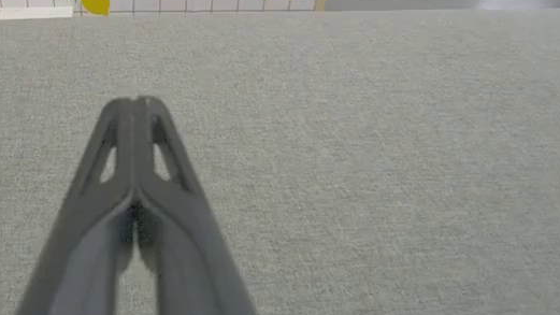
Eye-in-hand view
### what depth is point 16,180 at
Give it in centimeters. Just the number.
25.8

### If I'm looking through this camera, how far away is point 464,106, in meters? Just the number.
0.380

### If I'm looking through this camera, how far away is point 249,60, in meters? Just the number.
0.386

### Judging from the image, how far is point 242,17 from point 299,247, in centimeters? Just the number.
25.8

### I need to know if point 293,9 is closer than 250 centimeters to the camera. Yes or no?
yes

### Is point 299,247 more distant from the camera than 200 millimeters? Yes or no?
yes

